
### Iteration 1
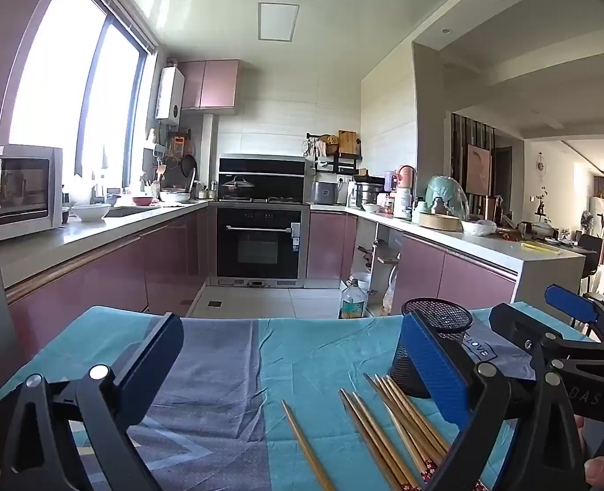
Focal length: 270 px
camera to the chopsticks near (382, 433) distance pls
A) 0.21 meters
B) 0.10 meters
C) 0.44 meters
A)

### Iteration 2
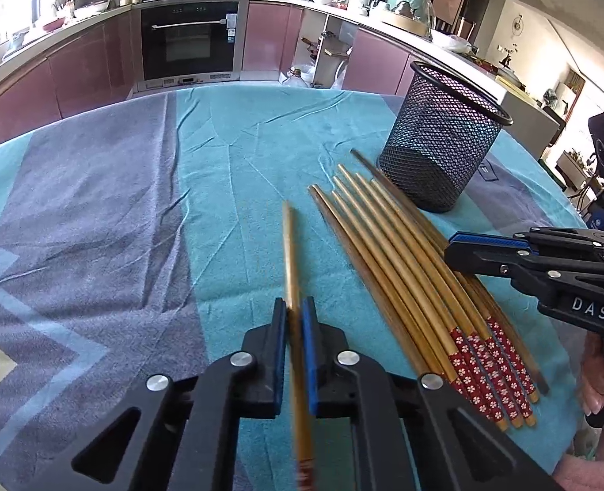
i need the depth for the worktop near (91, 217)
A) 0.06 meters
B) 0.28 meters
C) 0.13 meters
C)
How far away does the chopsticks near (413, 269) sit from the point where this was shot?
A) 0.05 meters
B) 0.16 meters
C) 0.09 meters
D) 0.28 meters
B)
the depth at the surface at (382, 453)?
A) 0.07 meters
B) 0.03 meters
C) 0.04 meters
C)

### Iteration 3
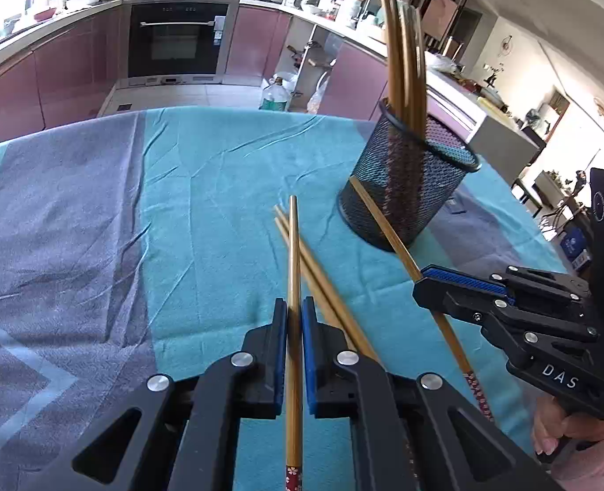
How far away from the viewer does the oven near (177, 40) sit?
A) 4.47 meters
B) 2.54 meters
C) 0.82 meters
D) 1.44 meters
D)
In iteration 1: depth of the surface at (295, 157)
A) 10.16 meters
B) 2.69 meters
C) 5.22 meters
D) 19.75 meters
B)
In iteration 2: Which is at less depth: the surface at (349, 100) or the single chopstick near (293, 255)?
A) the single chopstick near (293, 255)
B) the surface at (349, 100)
A)
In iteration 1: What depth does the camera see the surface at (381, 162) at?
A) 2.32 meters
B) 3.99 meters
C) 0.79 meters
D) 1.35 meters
A)
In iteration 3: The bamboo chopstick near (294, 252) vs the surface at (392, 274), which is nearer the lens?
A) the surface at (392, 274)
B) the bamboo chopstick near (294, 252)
B)
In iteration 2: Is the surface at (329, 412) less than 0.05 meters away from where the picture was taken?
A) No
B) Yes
A)
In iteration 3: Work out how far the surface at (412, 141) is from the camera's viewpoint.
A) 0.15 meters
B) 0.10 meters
A)
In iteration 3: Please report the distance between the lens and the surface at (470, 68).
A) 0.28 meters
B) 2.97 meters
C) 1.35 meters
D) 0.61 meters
B)
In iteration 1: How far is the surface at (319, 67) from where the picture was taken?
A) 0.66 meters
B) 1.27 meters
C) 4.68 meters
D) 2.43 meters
D)
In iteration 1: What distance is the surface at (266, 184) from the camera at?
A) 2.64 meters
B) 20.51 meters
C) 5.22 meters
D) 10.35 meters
A)
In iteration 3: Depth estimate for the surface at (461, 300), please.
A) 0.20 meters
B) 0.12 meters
B)
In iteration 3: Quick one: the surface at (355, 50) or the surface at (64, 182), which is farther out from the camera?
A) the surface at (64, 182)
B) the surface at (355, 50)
B)
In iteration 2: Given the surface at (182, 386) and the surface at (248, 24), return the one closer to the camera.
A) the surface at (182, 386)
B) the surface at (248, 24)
A)
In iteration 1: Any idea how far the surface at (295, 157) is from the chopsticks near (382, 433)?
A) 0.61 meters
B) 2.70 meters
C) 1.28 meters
B)
